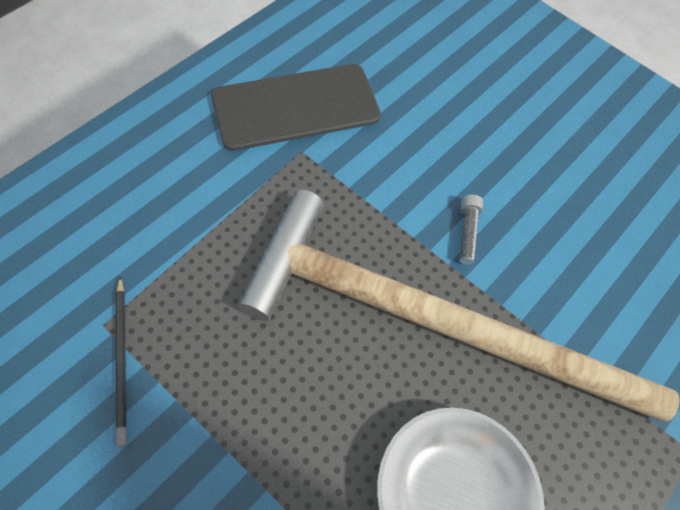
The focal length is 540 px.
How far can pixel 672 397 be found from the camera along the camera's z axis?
396 mm

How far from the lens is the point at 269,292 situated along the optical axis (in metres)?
0.403

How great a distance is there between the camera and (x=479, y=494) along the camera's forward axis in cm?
37.6

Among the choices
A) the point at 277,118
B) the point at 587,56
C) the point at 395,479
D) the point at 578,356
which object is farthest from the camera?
the point at 587,56

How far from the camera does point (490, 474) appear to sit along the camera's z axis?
381mm

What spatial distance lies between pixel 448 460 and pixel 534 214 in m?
0.230

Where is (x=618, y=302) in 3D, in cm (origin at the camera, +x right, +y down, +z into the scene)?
(23.1, 3.9, 45.5)

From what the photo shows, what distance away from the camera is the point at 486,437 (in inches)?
15.06

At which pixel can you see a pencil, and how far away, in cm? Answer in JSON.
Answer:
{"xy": [120, 367], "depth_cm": 38.7}

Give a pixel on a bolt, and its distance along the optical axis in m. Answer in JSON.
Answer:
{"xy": [470, 226], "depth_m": 0.457}

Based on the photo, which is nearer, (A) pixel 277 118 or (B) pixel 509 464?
(B) pixel 509 464

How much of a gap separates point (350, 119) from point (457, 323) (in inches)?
8.54

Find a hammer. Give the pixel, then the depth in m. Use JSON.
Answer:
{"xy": [437, 315], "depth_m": 0.408}

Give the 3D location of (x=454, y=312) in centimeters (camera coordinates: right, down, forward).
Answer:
(8.6, 4.4, 40.9)

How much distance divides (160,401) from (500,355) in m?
0.255

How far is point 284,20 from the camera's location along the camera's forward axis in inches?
22.10

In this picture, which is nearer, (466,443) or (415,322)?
(466,443)

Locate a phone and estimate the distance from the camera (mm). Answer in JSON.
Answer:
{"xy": [293, 106], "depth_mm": 503}

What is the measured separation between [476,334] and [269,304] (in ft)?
0.515

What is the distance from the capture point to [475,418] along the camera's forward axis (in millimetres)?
379

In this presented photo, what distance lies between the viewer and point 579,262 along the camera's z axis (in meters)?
0.468
